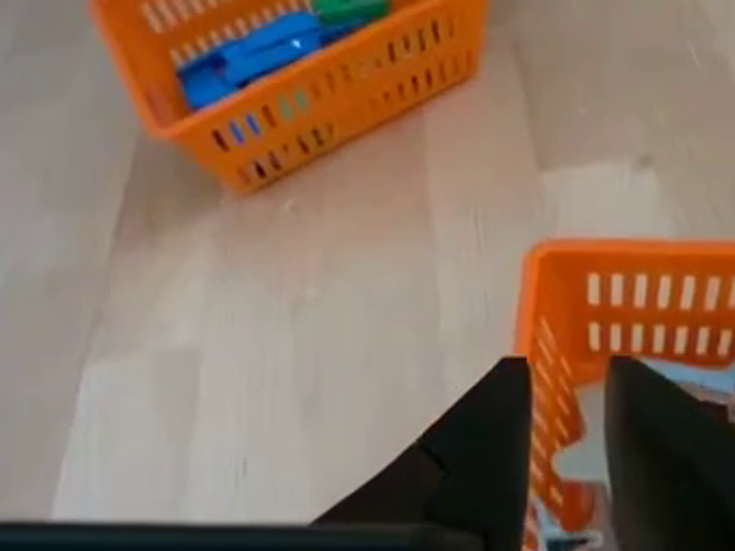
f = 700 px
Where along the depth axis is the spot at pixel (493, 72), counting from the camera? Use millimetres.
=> The depth is 328 mm.
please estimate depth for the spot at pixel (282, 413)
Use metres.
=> I'd estimate 0.262 m.
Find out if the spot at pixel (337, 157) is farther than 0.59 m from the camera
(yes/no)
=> no
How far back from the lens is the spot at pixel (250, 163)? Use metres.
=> Approximately 0.306 m.
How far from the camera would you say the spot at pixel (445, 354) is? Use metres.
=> Looks like 0.256 m.
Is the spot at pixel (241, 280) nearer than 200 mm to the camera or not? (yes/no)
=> no
